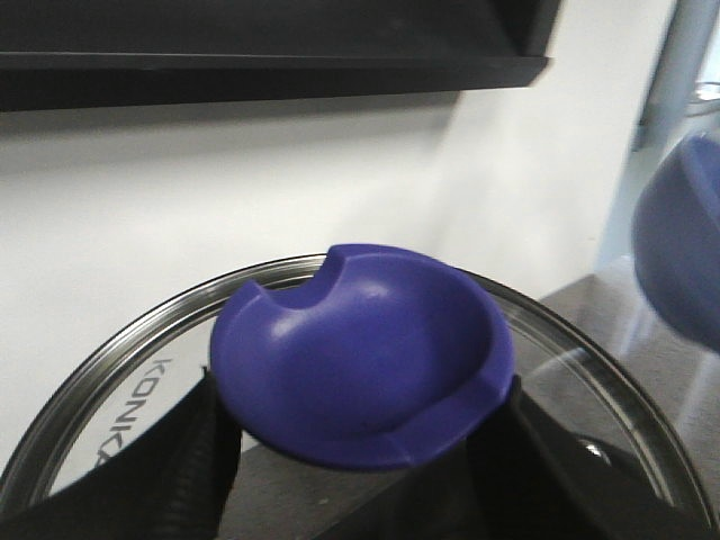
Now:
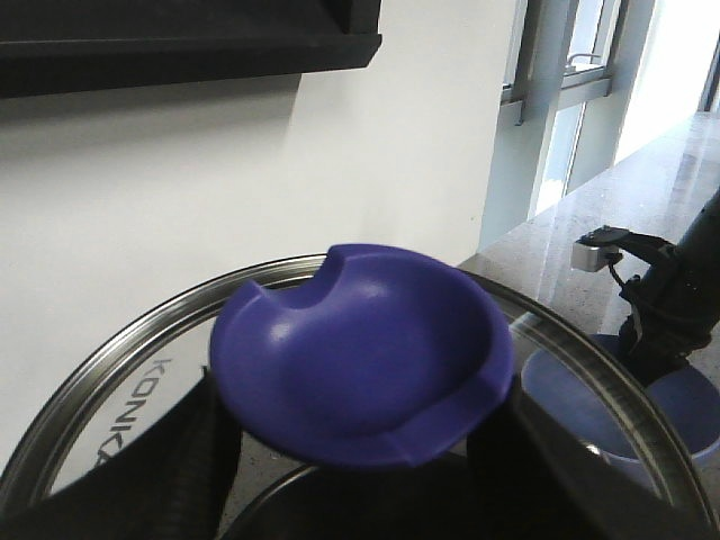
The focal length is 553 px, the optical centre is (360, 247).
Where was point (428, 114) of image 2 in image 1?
[565, 133]
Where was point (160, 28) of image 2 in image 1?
[381, 48]
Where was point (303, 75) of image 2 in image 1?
[463, 91]
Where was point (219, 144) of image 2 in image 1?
[389, 148]
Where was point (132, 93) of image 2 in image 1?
[332, 100]
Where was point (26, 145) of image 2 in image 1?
[254, 138]
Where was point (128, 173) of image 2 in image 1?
[319, 168]
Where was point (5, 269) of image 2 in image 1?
[223, 237]
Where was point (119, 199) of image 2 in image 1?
[309, 189]
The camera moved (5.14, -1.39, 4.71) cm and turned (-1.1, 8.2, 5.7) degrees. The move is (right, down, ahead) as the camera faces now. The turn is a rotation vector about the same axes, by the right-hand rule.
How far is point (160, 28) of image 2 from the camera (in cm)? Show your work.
Match in image 1: (381, 48)
Lens distortion: small
With the camera's turn undone = (381, 48) rotated by (1.1, -8.2, -5.7) degrees = (281, 37)
Disparity in x = 281 - 160 = 121 px
Pixels from centre = 281 - 360 = -79 px
Depth = (focal length × move right - pixels from centre × move ahead) / disparity = (553 × 5.14 - (-79) × 4.71) / 121 = (2842.42 - (-372.09)) / 121 = 3214.51 / 121 = 26.6 cm
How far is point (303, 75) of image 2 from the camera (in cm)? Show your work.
Match in image 1: (463, 91)
Lens distortion: small
With the camera's turn undone = (463, 91) rotated by (1.1, -8.2, -5.7) degrees = (367, 76)
Disparity in x = 367 - 303 = 64 px
Pixels from centre = 367 - 360 = 7 px
Depth = (focal length × move right - pixels from centre × move ahead) / disparity = (553 × 5.14 - 7 × 4.71) / 64 = (2842.42 - 32.97) / 64 = 2809.45 / 64 = 43.9 cm
